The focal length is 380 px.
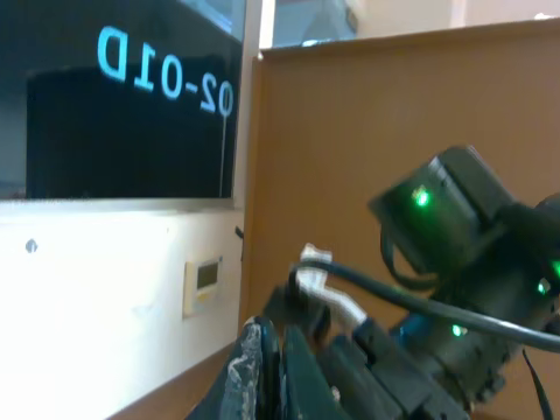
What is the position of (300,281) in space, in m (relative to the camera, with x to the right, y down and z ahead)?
(0.013, 0.047, 0.246)

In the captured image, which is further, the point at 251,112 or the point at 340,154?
the point at 251,112

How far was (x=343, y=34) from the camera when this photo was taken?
197.3cm

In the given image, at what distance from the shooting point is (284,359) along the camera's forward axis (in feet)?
0.24

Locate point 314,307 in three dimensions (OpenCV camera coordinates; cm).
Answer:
(2.2, 6.2, 24.3)

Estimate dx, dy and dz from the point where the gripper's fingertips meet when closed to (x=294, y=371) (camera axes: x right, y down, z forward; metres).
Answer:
(0.004, -0.005, -0.027)

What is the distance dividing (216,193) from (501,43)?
715 mm

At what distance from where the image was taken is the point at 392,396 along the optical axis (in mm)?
172

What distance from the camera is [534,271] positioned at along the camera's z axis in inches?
8.95

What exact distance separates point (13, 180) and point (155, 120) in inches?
12.11

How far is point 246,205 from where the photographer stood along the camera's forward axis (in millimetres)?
1049

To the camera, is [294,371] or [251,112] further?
[251,112]

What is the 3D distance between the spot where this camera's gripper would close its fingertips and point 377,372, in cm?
10.5

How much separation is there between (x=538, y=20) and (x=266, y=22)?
643 millimetres

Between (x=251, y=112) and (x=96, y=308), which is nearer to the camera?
(x=96, y=308)

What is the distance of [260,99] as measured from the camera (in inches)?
39.96

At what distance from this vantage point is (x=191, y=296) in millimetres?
856

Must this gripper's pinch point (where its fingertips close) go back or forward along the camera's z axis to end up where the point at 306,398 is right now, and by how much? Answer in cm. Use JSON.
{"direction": "back", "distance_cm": 3.5}

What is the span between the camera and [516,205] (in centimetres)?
22.5

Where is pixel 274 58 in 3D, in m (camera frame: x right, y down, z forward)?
(-0.014, -0.394, 0.987)

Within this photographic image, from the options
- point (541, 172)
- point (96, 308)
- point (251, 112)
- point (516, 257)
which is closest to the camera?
point (516, 257)

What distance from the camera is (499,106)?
2.461 feet

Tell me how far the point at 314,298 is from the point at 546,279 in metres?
0.14

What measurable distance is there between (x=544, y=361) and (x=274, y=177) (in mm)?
716

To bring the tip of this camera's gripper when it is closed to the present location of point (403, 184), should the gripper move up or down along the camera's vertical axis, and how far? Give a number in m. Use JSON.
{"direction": "up", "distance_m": 0.049}

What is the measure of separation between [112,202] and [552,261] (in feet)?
2.24

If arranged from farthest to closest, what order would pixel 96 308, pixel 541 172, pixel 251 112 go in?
pixel 251 112
pixel 541 172
pixel 96 308
